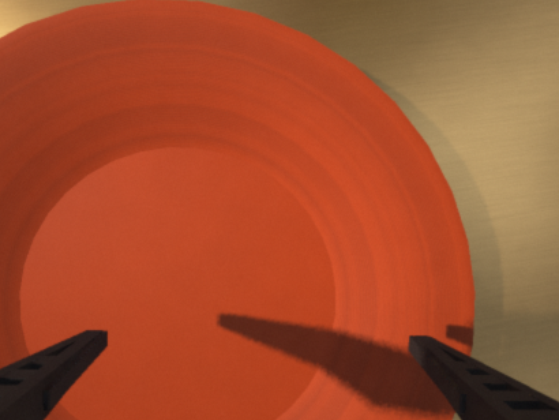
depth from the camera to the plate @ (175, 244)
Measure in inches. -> Roughly 5.5 inches from the viewpoint.
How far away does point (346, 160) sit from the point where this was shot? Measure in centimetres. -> It's 13.2 centimetres away.
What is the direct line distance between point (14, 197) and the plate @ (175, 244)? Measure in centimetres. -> 5.6 centimetres
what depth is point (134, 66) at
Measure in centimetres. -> Approximately 12.2 centimetres.
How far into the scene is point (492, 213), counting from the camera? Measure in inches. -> Roughly 5.9 inches from the viewpoint.
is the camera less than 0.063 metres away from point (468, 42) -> no
